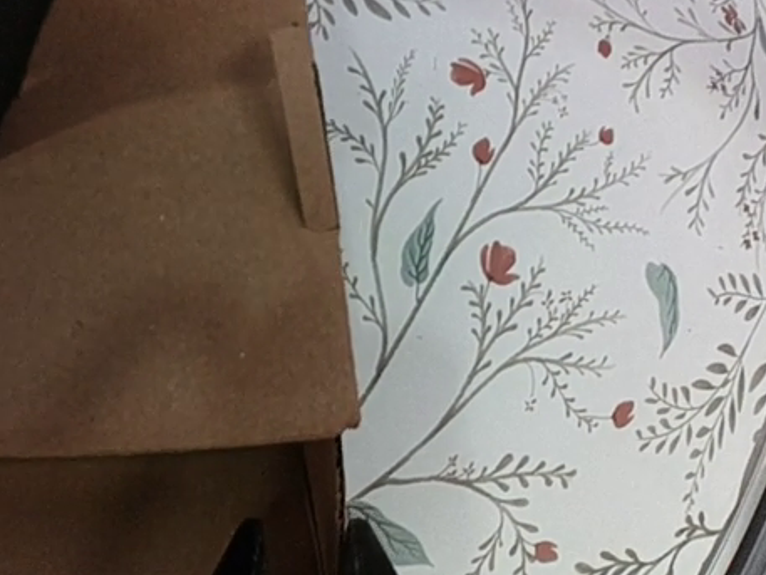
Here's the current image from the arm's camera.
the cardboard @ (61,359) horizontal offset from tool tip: 35mm left.
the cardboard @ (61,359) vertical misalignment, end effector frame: 40mm up.
